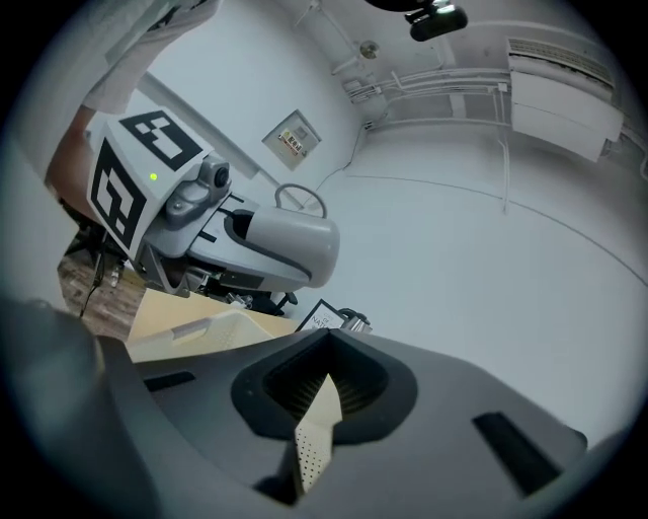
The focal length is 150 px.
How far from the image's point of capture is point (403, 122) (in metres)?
1.304

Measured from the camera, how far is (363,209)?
127.5 cm

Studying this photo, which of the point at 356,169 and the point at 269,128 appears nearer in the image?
the point at 269,128

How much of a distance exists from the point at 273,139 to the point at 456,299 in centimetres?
184.2

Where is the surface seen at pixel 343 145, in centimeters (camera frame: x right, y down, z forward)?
(21.5, -135.6, 162.3)

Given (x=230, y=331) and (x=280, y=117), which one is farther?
(x=280, y=117)

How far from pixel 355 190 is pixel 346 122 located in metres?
0.972

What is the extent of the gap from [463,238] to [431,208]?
31.0 centimetres

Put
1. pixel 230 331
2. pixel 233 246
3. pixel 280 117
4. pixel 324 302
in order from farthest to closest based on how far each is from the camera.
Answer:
pixel 280 117, pixel 324 302, pixel 230 331, pixel 233 246

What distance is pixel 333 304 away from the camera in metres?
1.045

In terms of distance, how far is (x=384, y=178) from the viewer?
1290 mm

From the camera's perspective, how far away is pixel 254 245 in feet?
0.377

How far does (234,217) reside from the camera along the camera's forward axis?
0.395ft

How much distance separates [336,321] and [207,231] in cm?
54.1

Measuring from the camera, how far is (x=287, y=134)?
1.235 m

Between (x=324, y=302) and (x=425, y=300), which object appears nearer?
(x=324, y=302)

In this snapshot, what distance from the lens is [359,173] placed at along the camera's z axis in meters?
1.512

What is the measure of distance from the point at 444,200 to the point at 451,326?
815 millimetres

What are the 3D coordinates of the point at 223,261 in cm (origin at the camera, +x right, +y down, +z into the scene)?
(-7.0, 0.3, 9.3)

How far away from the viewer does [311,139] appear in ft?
4.564

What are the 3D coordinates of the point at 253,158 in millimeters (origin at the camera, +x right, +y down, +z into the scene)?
(-652, -882, 1166)

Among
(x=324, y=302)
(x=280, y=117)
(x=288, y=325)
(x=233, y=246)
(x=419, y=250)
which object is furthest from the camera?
(x=280, y=117)

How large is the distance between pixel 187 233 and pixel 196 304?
426 mm
